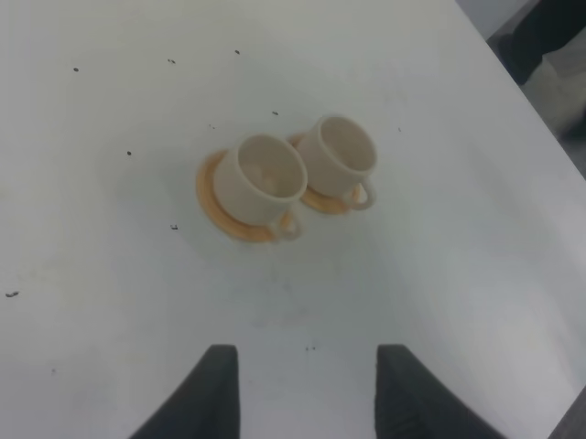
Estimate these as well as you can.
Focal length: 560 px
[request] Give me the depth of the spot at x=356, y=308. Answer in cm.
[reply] 36.2 centimetres
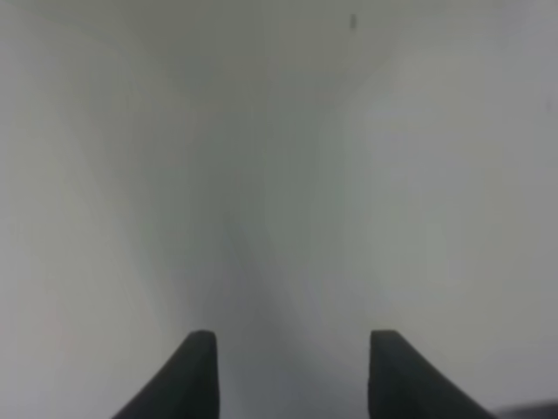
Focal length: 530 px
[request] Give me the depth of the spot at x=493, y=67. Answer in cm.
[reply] 20.1 centimetres
